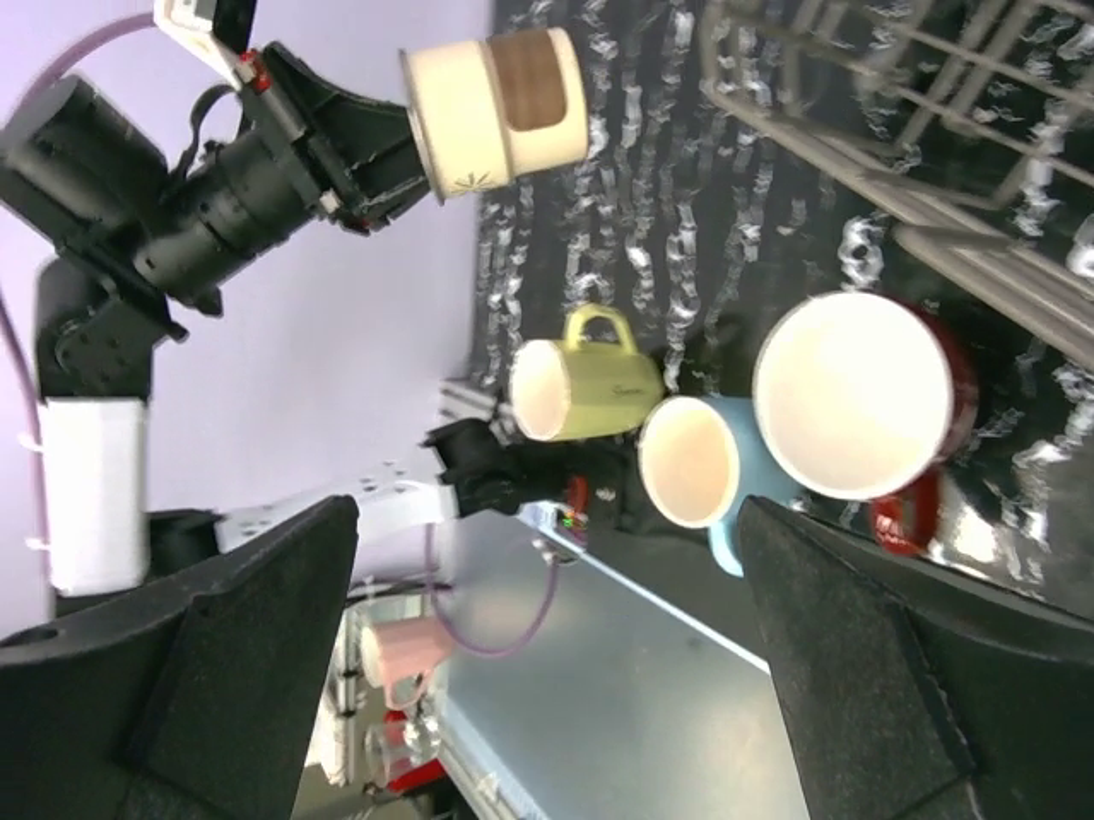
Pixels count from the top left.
Quick check: the red mug near <864, 383> wider than 5 cm? True or false?
true
Which has more distance from the camera: the dish rack or the red mug near <864, 383>?
the red mug
